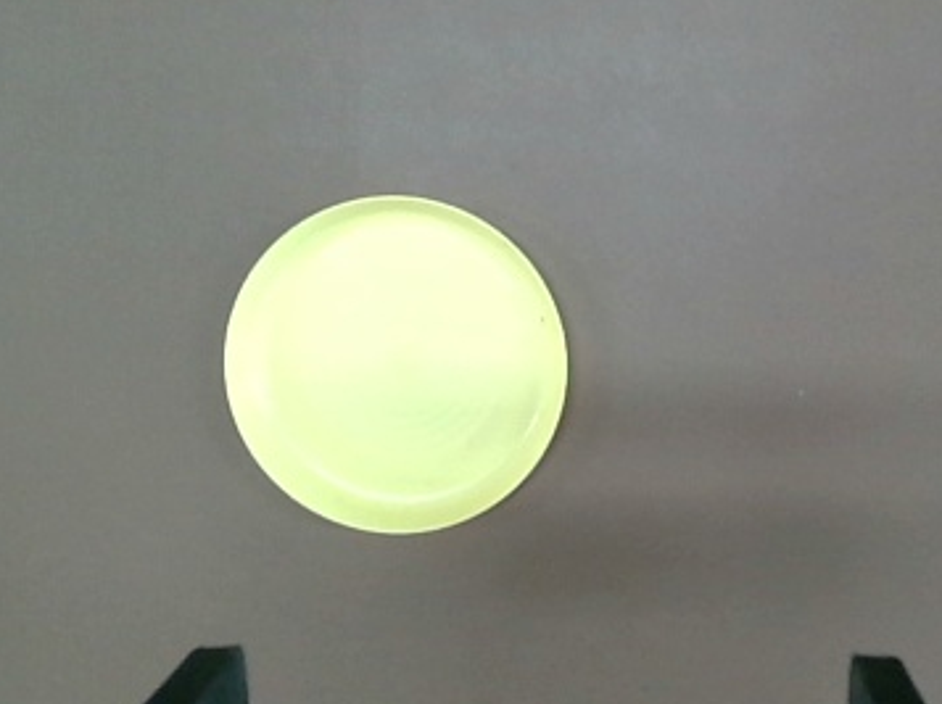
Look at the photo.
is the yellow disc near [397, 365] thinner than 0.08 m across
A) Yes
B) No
B
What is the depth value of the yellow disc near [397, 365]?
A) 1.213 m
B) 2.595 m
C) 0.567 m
C
